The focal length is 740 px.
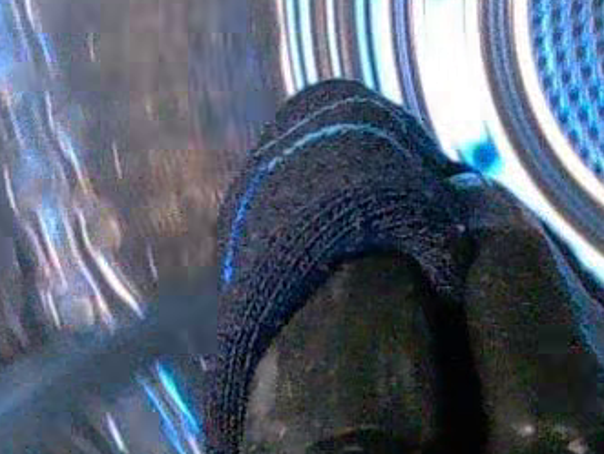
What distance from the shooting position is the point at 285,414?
0.197 ft

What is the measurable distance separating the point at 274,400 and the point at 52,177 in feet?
1.268

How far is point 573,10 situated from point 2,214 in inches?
14.42

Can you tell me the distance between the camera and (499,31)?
489 millimetres

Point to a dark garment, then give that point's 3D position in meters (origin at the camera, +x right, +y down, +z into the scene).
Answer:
(323, 190), at (0.002, -0.004, 0.075)

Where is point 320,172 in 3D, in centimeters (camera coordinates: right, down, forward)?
(0.2, -0.6, 8.0)

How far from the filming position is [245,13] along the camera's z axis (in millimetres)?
500

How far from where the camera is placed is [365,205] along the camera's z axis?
2.79 inches

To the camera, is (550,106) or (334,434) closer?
(334,434)

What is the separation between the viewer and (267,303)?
0.069 m

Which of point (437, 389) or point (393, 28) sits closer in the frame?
point (437, 389)

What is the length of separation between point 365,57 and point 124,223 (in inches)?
7.96

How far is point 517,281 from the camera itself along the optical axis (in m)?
0.067

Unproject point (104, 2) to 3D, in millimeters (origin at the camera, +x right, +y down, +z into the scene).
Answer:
(-118, -135, 443)

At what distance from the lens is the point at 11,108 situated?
0.407 m

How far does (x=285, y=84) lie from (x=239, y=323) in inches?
17.93

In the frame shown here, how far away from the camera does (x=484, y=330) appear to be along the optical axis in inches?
2.52
